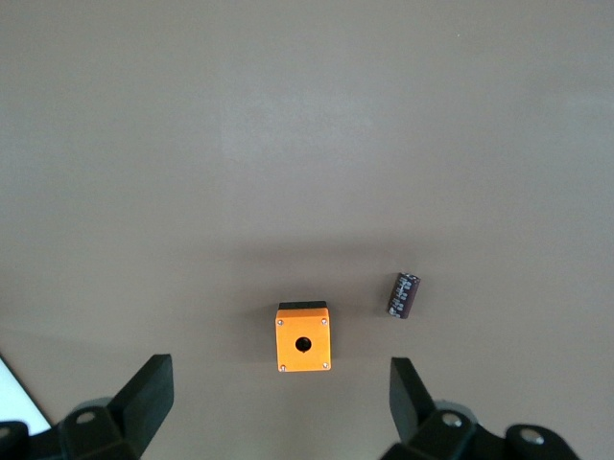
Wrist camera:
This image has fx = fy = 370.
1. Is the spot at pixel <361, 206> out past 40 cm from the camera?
Yes.
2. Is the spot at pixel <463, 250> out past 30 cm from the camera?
Yes.
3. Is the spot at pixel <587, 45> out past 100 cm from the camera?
No.
